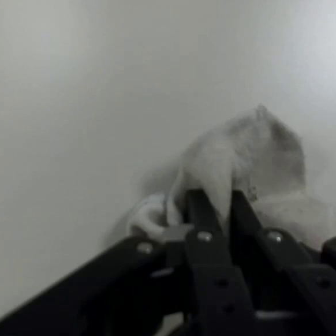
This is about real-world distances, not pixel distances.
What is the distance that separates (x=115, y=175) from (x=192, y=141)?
3.7cm

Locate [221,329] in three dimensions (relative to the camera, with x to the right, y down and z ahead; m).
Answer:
(0.010, 0.031, 0.082)

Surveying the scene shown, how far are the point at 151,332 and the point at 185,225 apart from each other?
47 millimetres

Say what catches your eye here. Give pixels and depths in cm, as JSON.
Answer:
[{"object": "tissue", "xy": [277, 160], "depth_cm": 17.1}]

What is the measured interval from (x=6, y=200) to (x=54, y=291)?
8.4 cm

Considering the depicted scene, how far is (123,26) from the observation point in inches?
7.46

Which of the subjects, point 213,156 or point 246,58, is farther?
point 246,58

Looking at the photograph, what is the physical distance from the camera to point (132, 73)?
187 millimetres

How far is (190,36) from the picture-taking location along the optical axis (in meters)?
0.194

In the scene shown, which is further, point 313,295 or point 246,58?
point 246,58

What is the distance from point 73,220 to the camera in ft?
0.572

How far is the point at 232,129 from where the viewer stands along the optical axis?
6.56 inches

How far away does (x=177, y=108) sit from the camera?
0.188 metres

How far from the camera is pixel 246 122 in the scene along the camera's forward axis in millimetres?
167

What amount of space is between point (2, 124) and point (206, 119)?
0.290 ft

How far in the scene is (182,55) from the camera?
0.629 feet

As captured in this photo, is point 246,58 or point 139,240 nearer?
point 139,240

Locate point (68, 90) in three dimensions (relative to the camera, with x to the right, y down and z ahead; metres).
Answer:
(-0.043, -0.033, 0.181)
